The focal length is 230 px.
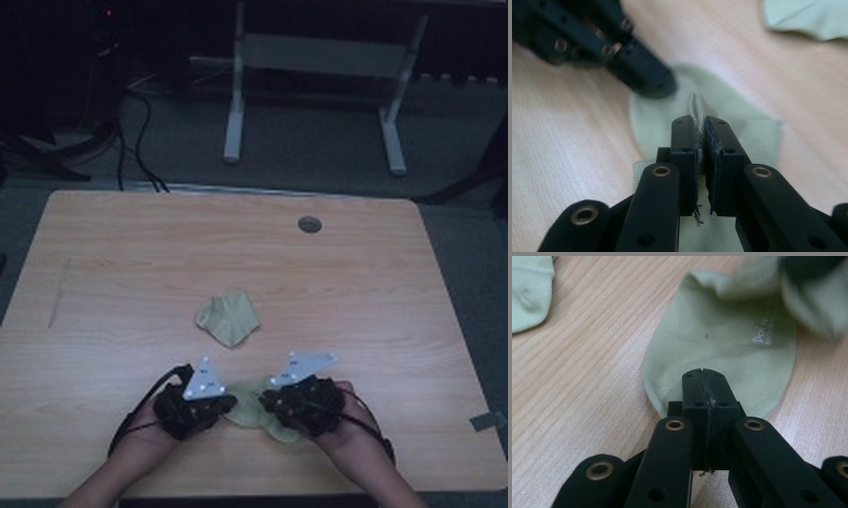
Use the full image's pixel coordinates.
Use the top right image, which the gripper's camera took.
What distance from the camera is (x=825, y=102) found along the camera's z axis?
0.529 ft

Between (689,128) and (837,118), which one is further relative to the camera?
(837,118)

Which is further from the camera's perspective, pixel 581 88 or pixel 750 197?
pixel 581 88

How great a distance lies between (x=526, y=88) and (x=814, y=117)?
0.675 ft

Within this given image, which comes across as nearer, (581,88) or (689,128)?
(689,128)

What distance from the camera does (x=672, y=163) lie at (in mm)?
78

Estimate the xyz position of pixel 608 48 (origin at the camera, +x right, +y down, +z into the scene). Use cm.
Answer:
(-4.0, -4.3, 12.5)

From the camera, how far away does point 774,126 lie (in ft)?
0.493

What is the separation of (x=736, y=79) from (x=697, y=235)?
0.111 meters

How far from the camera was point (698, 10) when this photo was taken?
194 mm

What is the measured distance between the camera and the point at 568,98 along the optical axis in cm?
16.2

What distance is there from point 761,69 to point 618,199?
0.443 feet

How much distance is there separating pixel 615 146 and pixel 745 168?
99mm

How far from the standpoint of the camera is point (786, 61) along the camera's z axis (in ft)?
0.572

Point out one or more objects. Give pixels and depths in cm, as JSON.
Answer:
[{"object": "sock", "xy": [746, 137], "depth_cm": 13.7}]

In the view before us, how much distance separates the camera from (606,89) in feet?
0.542

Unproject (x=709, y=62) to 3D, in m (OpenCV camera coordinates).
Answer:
(0.023, -0.048, 0.174)

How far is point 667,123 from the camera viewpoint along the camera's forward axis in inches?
5.88
